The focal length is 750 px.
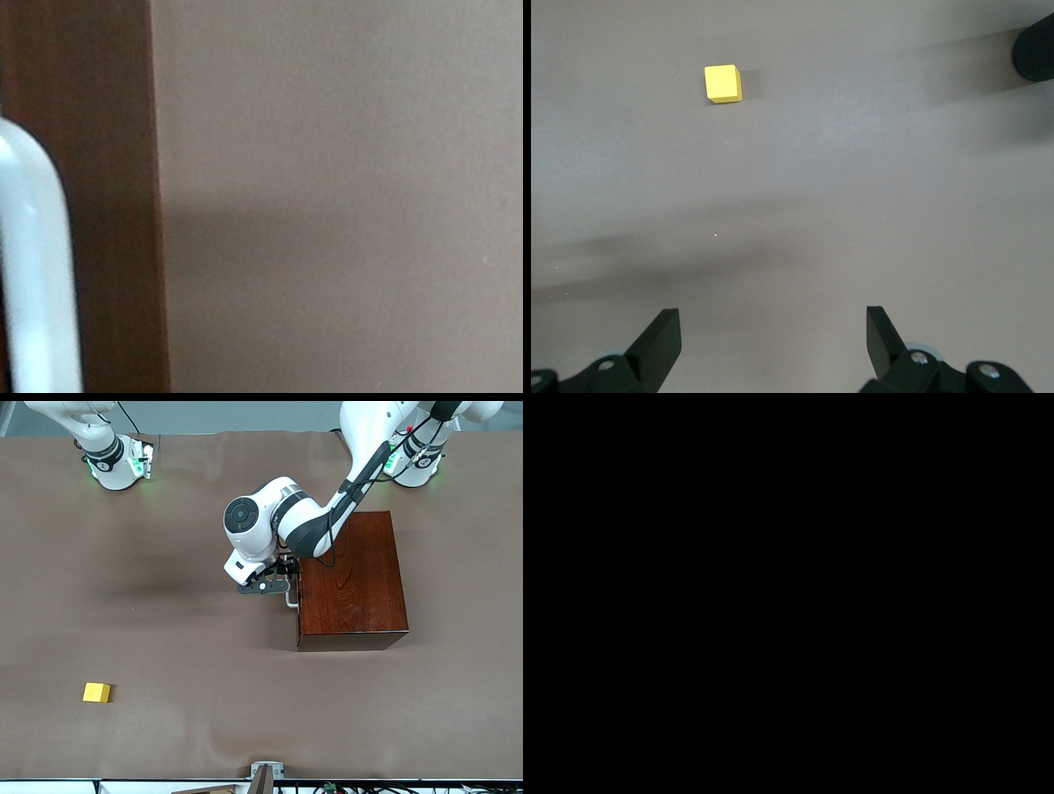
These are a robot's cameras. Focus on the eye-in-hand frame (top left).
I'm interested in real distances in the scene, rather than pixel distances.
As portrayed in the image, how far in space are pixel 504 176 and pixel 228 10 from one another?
0.114m

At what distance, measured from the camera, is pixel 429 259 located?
0.266 metres

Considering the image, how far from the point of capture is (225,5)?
10.86 inches

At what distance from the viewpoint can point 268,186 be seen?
0.278 m

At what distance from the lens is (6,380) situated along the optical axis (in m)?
0.154

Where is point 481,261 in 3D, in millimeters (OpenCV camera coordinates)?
(79, 23, 262)

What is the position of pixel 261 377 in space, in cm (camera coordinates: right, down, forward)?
(0.0, 7.0, 28.4)

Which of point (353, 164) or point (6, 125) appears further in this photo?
point (353, 164)

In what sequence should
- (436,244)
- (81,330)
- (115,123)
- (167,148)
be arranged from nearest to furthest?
(81,330)
(115,123)
(436,244)
(167,148)

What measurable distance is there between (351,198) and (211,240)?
5.6cm

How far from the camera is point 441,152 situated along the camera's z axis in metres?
0.263

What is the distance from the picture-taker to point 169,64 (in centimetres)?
28.2

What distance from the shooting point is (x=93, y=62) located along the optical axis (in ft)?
0.740

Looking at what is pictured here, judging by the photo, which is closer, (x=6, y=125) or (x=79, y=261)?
(x=6, y=125)

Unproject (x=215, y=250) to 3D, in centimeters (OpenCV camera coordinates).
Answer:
(-1.7, 2.1, 28.4)

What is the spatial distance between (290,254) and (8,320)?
0.494 feet

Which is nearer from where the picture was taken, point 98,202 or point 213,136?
point 98,202

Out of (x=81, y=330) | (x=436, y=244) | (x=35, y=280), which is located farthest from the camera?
(x=436, y=244)

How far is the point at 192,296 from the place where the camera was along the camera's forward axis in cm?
28.8

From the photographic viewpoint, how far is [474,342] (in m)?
0.265

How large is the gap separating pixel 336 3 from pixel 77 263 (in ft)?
0.425

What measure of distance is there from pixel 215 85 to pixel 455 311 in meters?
0.120

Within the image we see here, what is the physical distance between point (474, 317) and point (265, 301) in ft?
0.255
